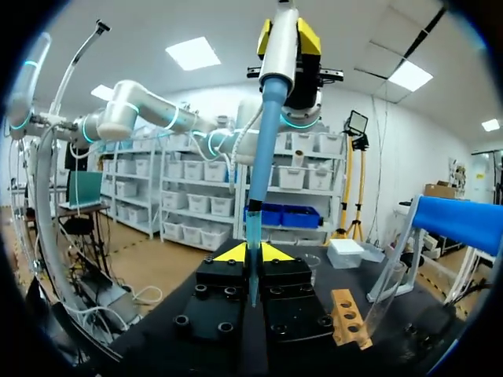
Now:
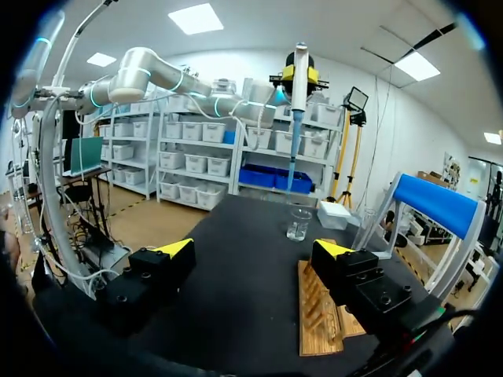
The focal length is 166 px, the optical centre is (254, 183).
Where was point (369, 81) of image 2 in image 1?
[366, 102]
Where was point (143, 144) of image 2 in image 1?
[146, 183]
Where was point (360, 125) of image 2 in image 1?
[363, 149]
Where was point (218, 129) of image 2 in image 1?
[220, 169]
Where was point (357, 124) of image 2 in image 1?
[360, 149]
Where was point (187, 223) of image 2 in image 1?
[190, 264]
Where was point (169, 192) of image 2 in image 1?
[173, 232]
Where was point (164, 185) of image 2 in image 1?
[167, 225]
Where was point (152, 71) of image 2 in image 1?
[141, 106]
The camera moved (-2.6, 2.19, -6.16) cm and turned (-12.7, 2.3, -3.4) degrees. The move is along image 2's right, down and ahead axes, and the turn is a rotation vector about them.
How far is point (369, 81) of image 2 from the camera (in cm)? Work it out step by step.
In image 1: (366, 102)
Lens distortion: too large to triangulate
Depth: about 185.4 cm
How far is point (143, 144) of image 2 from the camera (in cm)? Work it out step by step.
In image 1: (146, 183)
Lens distortion: too large to triangulate
Depth: about 258.0 cm
